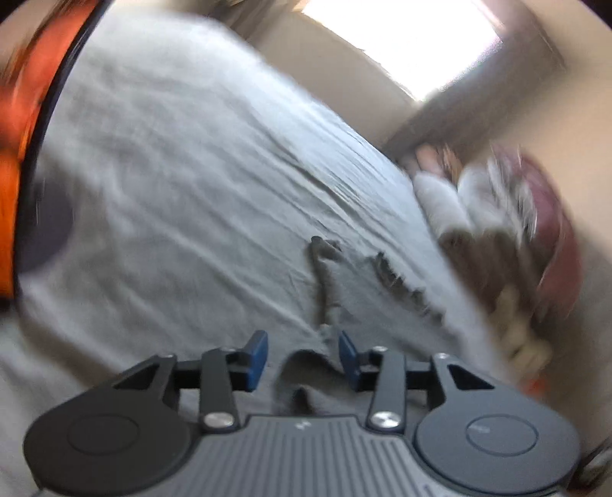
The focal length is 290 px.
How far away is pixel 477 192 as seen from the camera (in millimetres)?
941

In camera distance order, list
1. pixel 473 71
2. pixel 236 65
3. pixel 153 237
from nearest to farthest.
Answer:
pixel 153 237 → pixel 236 65 → pixel 473 71

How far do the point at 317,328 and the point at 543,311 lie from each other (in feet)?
3.429

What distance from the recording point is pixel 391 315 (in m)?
0.311

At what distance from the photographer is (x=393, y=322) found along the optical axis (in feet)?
1.003

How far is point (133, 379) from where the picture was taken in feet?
0.248

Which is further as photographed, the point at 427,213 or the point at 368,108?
the point at 368,108

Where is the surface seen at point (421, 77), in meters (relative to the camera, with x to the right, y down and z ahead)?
(1.048, -1.683, 1.937)

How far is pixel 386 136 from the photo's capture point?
2174 mm

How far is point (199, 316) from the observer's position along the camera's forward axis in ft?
0.537

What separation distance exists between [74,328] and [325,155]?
583 millimetres

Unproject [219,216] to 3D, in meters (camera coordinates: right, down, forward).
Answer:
(-0.071, -0.045, 0.235)

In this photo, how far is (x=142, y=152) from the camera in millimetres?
213

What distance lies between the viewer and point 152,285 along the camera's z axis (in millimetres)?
152

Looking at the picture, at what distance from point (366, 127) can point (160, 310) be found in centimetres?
242.4

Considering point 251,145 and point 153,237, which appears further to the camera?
point 251,145

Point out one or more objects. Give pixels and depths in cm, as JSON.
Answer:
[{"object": "grey-brown garment", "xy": [325, 291], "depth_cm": 25.5}, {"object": "pale grey bed sheet", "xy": [172, 172], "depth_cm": 22.5}]
